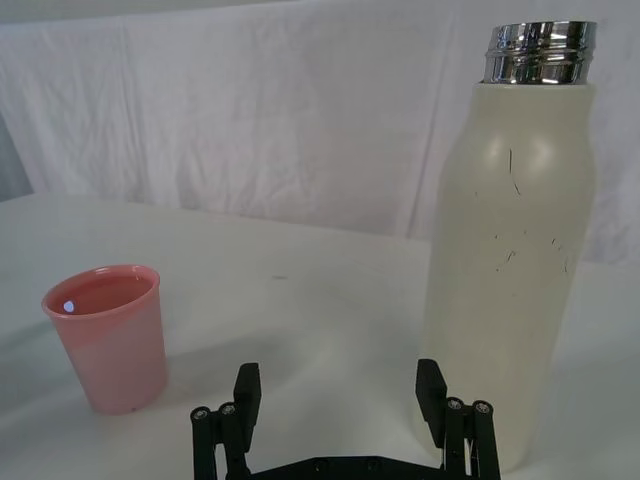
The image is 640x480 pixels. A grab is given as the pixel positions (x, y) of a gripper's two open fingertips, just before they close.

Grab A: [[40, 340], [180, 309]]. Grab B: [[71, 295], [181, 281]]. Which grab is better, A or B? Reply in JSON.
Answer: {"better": "A", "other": "misses"}

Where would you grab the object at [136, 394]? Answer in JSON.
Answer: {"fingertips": [[35, 348], [180, 306]]}

